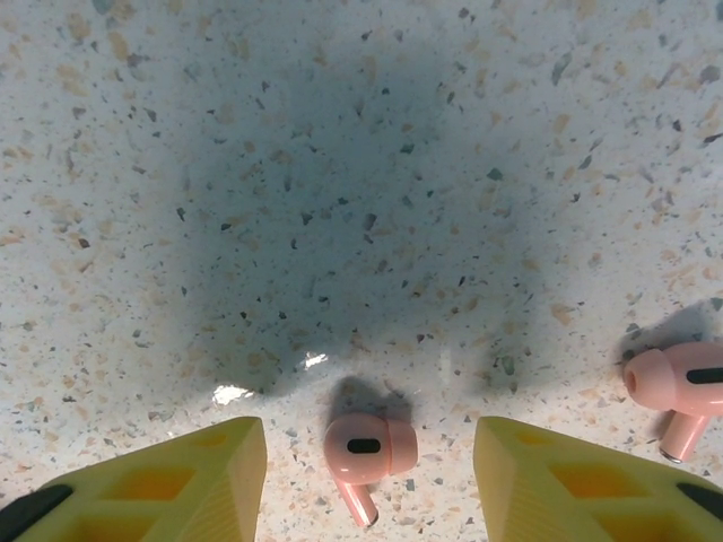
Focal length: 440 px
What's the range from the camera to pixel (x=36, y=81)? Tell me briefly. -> Looks like 8.0 cm.
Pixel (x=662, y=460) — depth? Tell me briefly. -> 11.1 cm or so.
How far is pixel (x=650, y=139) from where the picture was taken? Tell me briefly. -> Estimated at 8.3 cm.
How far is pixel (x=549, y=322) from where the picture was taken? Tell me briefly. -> 9.6 cm or so.
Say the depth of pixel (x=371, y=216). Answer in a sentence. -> It's about 8.8 cm away.
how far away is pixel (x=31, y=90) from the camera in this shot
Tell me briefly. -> Roughly 8.0 cm from the viewpoint.
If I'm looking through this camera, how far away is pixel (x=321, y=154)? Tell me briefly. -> 8.4 cm from the camera.
